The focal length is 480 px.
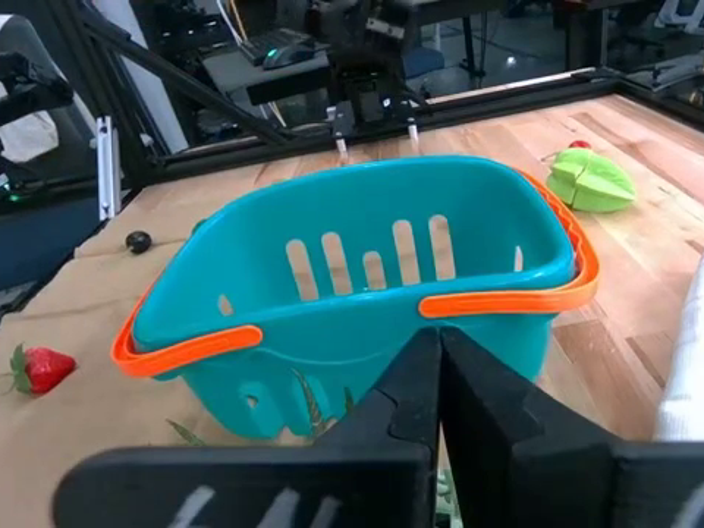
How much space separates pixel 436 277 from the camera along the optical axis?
0.353 m

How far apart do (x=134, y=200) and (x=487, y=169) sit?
1.874ft

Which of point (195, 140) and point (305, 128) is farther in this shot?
point (195, 140)

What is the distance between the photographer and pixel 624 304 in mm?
303

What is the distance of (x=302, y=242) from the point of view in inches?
13.93

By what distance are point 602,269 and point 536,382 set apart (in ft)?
0.423

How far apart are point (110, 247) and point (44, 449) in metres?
0.309

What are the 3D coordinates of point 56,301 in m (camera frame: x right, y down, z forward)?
(-0.283, 0.036, 0.485)

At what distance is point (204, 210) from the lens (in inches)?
24.43

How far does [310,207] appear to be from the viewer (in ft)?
1.122

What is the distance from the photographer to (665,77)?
601 mm

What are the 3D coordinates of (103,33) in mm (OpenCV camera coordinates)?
(-324, -303, 654)

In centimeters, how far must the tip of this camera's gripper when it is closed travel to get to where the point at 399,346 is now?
10.1

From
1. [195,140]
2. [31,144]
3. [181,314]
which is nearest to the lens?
[181,314]

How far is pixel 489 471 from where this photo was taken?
65mm

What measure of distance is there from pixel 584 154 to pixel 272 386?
1.131ft

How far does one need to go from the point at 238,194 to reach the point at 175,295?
15.19 inches

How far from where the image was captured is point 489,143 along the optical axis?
61.6 centimetres

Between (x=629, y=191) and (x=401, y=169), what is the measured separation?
0.216m

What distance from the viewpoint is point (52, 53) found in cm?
174.4

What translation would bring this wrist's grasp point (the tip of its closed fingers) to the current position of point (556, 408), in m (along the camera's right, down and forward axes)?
(0.008, 0.002, -0.043)

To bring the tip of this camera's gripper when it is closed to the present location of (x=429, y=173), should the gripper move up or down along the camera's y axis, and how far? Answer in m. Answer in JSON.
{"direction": "up", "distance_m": 0.081}

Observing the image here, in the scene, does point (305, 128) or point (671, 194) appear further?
point (305, 128)

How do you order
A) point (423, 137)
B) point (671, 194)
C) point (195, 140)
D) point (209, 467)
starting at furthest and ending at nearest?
point (195, 140)
point (423, 137)
point (671, 194)
point (209, 467)

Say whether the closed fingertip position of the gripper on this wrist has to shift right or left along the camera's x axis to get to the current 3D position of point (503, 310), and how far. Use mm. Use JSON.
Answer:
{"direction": "right", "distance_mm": 41}

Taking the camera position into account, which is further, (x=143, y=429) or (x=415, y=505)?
(x=143, y=429)

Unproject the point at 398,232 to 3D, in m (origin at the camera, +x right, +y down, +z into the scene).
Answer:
(0.035, -0.023, 0.348)
